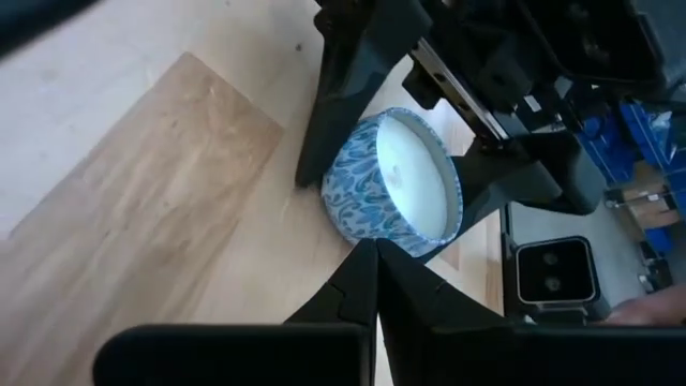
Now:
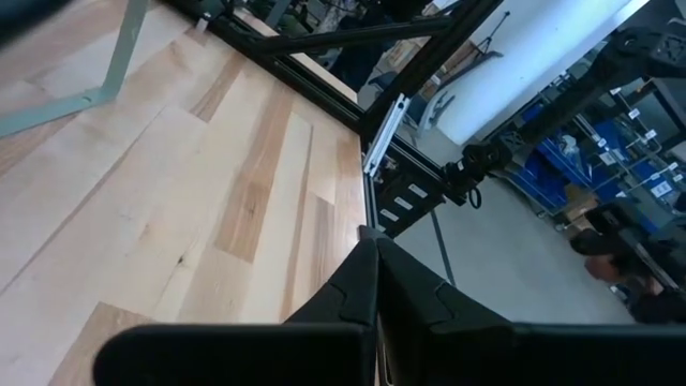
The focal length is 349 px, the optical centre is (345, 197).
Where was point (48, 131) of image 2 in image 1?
out of view
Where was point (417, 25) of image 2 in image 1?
out of view
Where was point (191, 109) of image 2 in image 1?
out of view
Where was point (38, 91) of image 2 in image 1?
out of view
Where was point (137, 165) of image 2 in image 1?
out of view
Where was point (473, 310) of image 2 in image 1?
on the gripper
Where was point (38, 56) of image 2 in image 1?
out of view
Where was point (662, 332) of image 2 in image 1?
on the gripper
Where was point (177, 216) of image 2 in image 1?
out of view
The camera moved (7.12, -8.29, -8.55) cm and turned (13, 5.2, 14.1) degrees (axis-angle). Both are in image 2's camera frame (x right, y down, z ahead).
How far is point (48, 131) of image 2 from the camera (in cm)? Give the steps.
Match in image 1: out of view, so can't triangulate
Depth by eye ≈ 28.7 cm
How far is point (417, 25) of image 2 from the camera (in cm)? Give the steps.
Match in image 1: out of view, so can't triangulate
Depth by eye ≈ 57.5 cm
